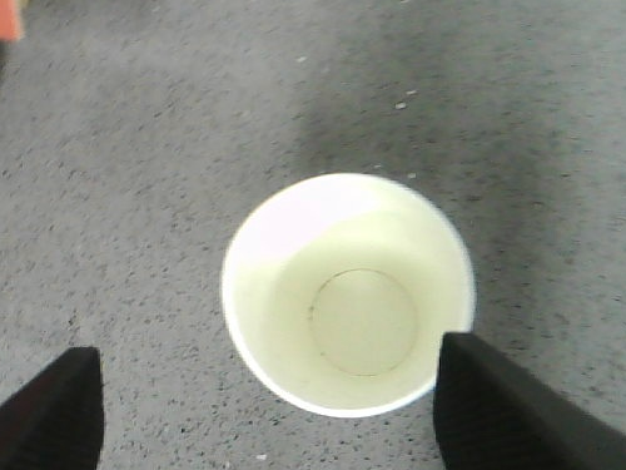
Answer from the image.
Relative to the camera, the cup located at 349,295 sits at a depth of 345 mm.
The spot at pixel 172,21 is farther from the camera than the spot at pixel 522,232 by 67 mm.
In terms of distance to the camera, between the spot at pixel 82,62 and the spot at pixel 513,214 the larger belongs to the spot at pixel 82,62.
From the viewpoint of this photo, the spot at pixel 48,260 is 374 mm away.
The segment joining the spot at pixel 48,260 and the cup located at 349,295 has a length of 187 mm.
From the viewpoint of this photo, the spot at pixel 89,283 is 366 mm away.
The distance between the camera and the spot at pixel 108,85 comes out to 403 mm.
